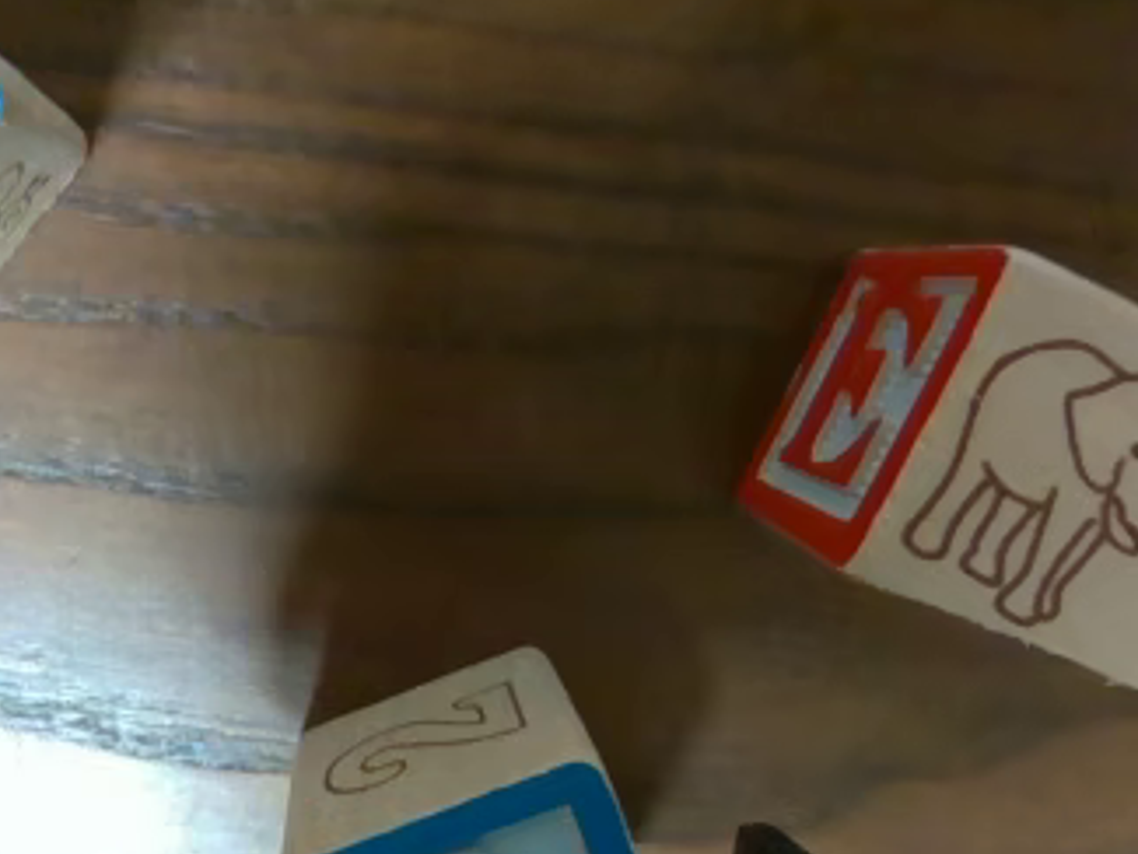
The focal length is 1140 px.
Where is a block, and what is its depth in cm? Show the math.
Position in the image: (1027, 449)
Opposite edges: (946, 609), (1108, 291)
Span in pixels = √((1108 - 946)² + (609 - 291)²) = 357 px
True span ≈ 2.8 cm
Distance from the camera = focal length · true span / span in pixels = 1140 · 2.8 / 357 = 8.9 cm
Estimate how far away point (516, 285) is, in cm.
11.8
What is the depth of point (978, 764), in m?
0.133
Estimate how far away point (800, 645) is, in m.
0.128
